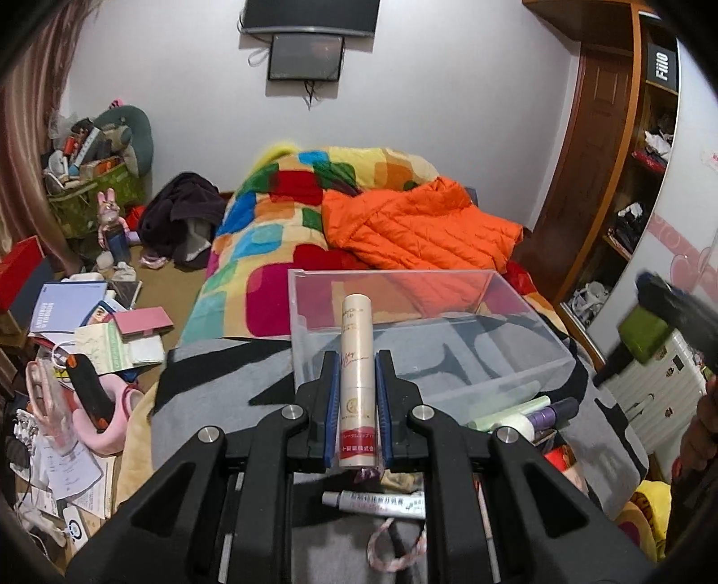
[request] What is the distance between the camera and pixel (328, 66)? Reply in plain English.
[reply] 44.6 inches or so.
[request] Depth estimate for pixel (173, 362), please. Reply in plain English.
[reply] It's 9.0 inches away.
[request] Pixel (151, 377) is how far from the camera? Reply in plain English.
[reply] Somewhere near 17.9 inches.
[request] Which is further into the scene, pixel (165, 202) or pixel (528, 123)? Reply in plain English.
[reply] Pixel (528, 123) is further away.
[request] How far does pixel (138, 363) lie from the point of view of this shot? Reply in plain English.
[reply] Estimated at 17.5 inches.
[request] What's the range from the camera to pixel (374, 110)? Reply in plain English.
[reply] Approximately 55.8 inches.
[request] Could you tell me how far apart pixel (328, 66) and pixel (138, 363) really are? Reply in plain English.
[reply] It's about 61.8 inches.
